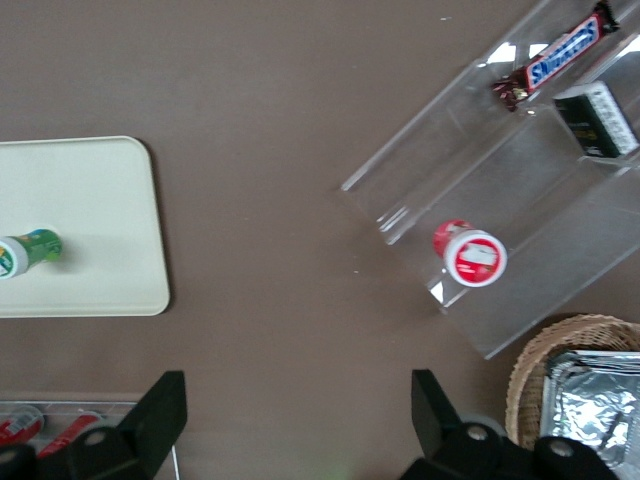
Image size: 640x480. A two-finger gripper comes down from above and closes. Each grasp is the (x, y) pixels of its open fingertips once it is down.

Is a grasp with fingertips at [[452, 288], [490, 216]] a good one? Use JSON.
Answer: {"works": true}

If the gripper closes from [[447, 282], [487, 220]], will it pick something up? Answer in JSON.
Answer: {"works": true}

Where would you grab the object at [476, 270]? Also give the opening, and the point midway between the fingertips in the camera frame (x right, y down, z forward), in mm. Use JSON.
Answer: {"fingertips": [[442, 278], [493, 225]], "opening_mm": 75, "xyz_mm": [147, 12, 397]}

